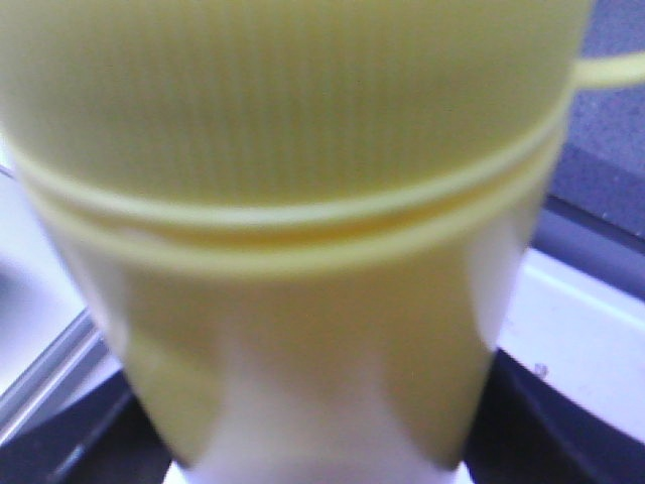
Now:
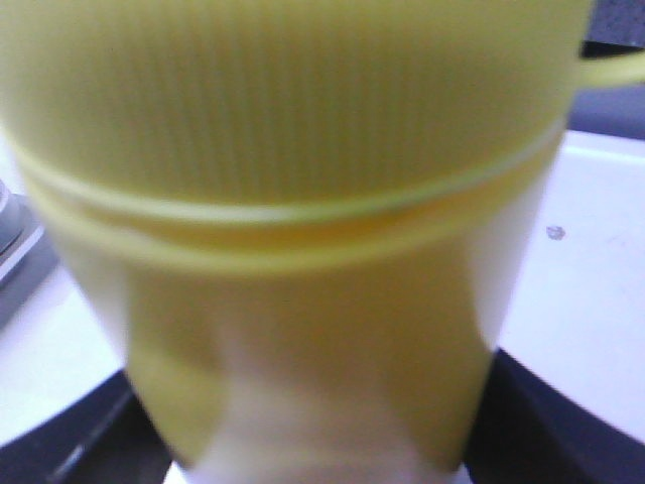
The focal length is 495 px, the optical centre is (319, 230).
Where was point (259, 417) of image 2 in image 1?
moved
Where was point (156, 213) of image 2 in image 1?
moved
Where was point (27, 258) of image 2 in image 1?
hidden
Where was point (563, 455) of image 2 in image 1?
on the gripper
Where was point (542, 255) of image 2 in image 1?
hidden
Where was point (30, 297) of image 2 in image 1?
hidden
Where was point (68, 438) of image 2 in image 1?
on the gripper
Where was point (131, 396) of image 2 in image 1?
on the gripper
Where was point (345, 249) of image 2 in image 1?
moved
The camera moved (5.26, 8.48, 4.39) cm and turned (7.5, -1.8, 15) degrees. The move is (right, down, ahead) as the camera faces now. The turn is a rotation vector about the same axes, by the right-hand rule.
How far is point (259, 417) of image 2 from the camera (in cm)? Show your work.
In image 1: it moved, so can't triangulate
Depth by eye ≈ 6.5 cm
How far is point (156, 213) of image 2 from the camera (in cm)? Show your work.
In image 1: it moved, so can't triangulate
Depth by eye ≈ 7.3 cm
